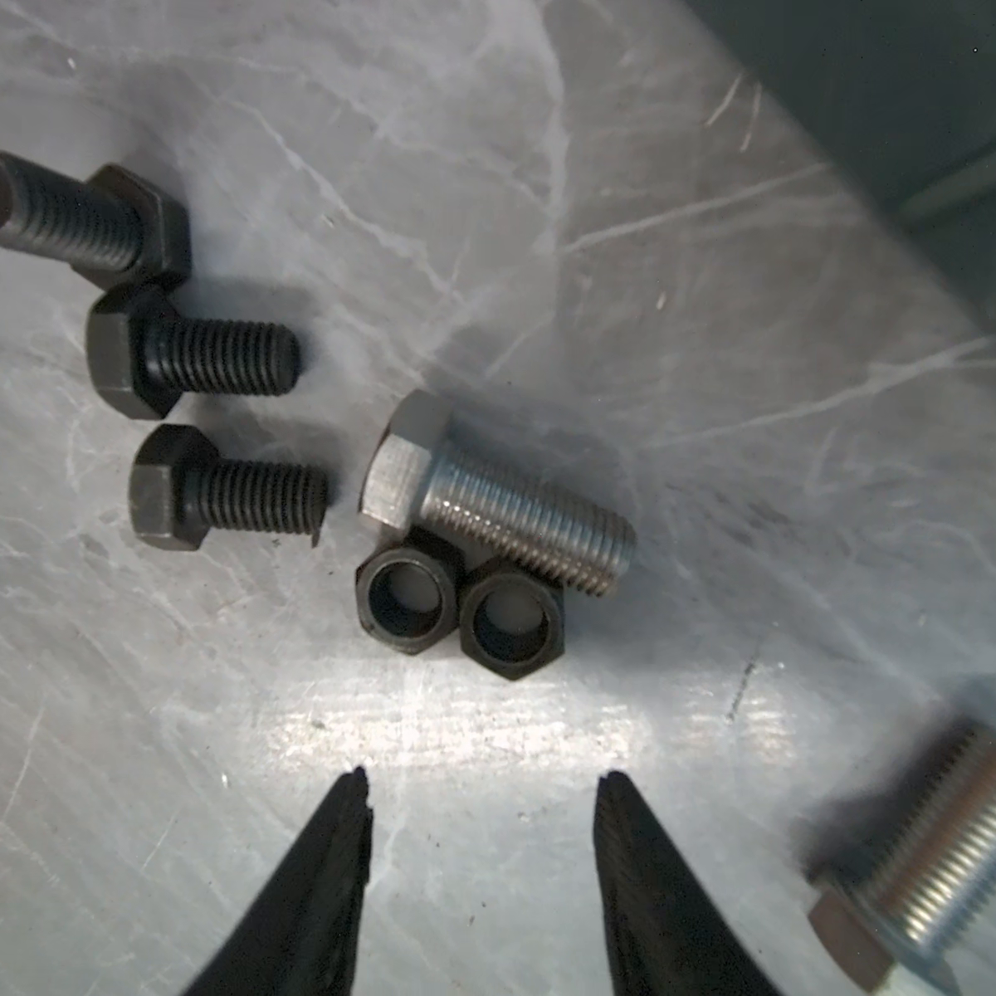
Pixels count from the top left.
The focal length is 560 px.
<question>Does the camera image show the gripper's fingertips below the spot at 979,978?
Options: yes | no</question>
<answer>no</answer>
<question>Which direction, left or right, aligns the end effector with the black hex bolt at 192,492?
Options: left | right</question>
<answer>left</answer>
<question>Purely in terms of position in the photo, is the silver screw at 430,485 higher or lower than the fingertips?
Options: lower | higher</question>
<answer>higher</answer>
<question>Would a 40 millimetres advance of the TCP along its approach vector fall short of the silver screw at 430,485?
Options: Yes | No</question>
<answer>No</answer>
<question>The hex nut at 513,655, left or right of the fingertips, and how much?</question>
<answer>Right by 7 millimetres</answer>
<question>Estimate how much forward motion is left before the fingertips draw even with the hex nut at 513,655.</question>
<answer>24 millimetres</answer>
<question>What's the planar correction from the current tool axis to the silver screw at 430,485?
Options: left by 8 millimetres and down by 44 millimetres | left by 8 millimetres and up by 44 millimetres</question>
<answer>left by 8 millimetres and up by 44 millimetres</answer>
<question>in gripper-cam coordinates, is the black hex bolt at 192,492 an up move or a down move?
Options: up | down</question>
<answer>up</answer>
